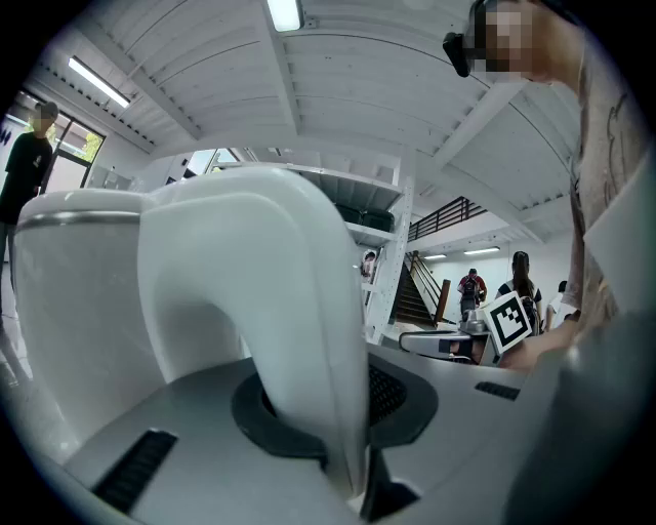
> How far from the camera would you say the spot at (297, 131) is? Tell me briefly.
Along the camera's viewing axis, the spot at (297, 131) is 66.1 inches out.
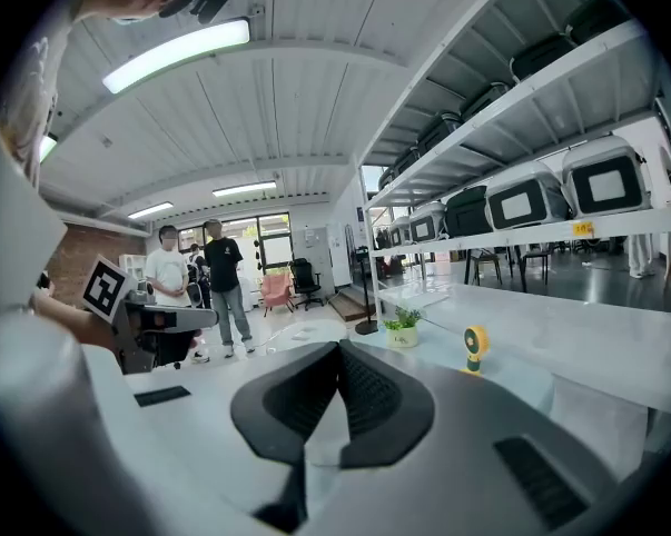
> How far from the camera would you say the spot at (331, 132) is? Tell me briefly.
Along the camera's viewing axis, the spot at (331, 132) is 84.2 inches out.
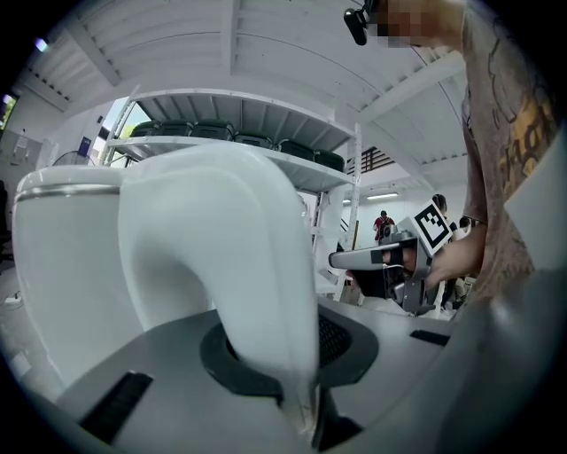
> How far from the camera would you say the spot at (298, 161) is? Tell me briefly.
Along the camera's viewing axis, the spot at (298, 161) is 31.3 inches out.
